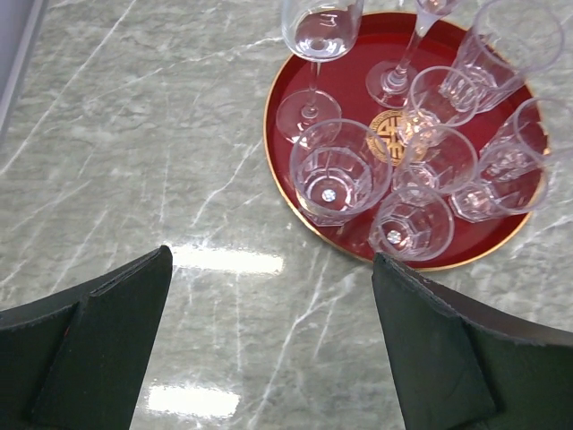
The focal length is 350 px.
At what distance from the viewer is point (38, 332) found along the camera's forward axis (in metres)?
0.07

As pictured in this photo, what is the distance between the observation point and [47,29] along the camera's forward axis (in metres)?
0.43

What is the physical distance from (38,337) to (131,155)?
349mm

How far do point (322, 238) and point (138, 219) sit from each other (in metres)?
0.19

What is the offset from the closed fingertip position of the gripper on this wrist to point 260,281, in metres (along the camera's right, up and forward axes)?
(-0.019, -0.047, 0.204)

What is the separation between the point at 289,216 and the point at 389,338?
0.25 m

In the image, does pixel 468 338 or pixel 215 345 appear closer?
pixel 468 338

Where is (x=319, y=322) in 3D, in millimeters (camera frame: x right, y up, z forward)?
(33, -104, 344)

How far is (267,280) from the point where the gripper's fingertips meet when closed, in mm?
209

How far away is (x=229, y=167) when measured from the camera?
383 mm

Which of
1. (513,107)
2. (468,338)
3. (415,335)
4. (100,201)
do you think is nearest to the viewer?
(468,338)

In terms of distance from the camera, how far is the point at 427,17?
30.4cm

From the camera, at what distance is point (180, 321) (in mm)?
342

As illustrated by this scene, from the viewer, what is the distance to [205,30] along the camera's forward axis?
42.8 centimetres

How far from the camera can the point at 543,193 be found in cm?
35.5

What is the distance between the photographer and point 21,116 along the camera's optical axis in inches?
15.59

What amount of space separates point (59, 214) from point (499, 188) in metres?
0.47

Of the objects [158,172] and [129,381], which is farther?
[158,172]

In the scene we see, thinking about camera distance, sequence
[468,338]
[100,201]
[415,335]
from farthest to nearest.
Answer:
[100,201]
[415,335]
[468,338]

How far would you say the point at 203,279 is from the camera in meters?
0.35

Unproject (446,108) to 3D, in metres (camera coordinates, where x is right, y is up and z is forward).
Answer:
(0.182, 0.123, 0.394)

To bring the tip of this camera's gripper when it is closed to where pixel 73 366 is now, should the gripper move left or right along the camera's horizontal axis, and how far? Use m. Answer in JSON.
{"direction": "left", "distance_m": 0.044}

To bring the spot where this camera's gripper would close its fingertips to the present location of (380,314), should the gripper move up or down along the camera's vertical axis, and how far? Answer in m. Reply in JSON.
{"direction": "down", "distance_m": 0.020}

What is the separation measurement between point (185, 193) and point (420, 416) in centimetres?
32.4

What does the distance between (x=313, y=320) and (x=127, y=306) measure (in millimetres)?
258

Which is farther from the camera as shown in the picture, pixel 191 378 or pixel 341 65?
pixel 341 65

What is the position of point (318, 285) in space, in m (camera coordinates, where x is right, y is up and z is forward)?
(0.033, -0.068, 0.353)
